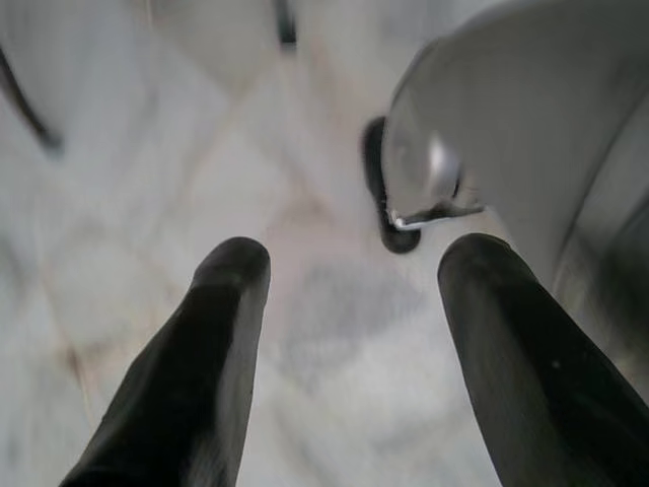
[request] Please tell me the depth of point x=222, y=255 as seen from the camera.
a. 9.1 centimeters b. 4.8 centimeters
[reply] a. 9.1 centimeters
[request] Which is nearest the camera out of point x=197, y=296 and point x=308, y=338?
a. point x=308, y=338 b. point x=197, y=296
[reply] b. point x=197, y=296
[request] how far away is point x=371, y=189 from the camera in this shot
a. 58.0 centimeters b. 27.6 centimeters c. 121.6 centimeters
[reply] a. 58.0 centimeters
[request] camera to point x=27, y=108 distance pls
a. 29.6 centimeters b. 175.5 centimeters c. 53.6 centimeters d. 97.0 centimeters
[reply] c. 53.6 centimeters
